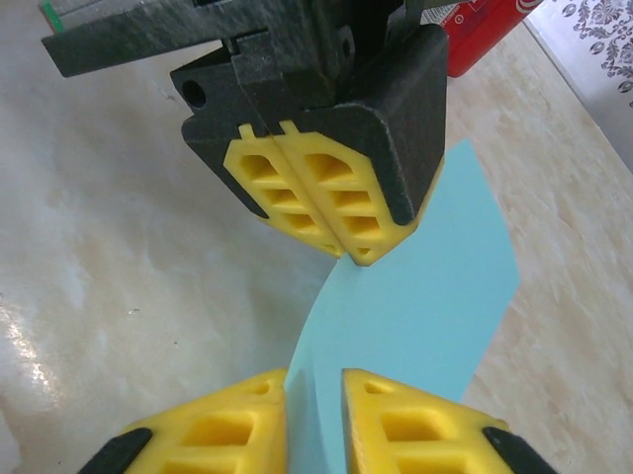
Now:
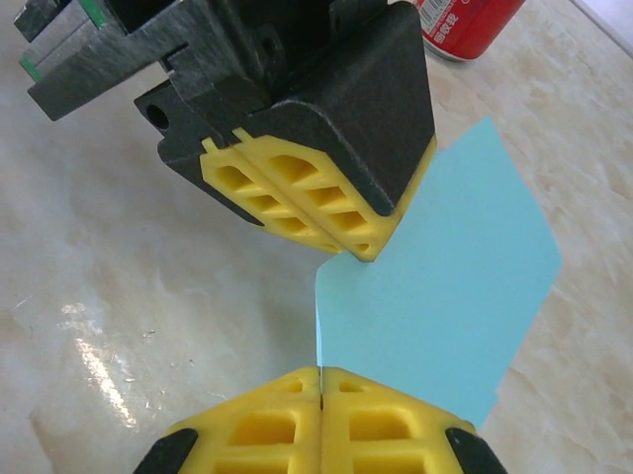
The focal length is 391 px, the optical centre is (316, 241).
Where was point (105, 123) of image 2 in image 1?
[95, 80]
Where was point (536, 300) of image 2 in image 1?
[495, 311]
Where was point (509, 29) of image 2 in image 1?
[485, 55]
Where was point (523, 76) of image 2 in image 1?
[495, 101]
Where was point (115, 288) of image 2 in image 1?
[98, 259]
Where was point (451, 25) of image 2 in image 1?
hidden
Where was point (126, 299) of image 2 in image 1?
[110, 272]
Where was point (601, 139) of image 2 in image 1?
[553, 170]
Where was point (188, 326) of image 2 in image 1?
[175, 307]
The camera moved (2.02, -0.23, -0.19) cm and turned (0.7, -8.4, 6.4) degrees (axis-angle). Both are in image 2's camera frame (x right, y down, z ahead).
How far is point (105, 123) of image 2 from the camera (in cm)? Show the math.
In image 1: (95, 80)
Lens distortion: small
Without the rotation = (95, 80) rotated by (-0.7, 8.4, -6.4) degrees = (151, 117)
Parallax in x = 151 - 105 = 46 px
Pixels from centre = 151 - 316 = -165 px
Depth = (focal length * move right - pixels from centre * move ahead) / parallax = (391 * 2.02 - (-165) * (-0.19)) / 46 = (789.82 - 31.35) / 46 = 758.47 / 46 = 16.5 cm
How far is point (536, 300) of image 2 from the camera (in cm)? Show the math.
In image 1: (495, 311)
Lens distortion: small
Without the rotation = (495, 311) rotated by (-0.7, 8.4, -6.4) degrees = (578, 297)
Parallax in x = 578 - 536 = 42 px
Pixels from centre = 578 - 316 = 262 px
Depth = (focal length * move right - pixels from centre * move ahead) / parallax = (391 * 2.02 - 262 * (-0.19)) / 42 = (789.82 - (-49.78)) / 42 = 839.6 / 42 = 20.0 cm
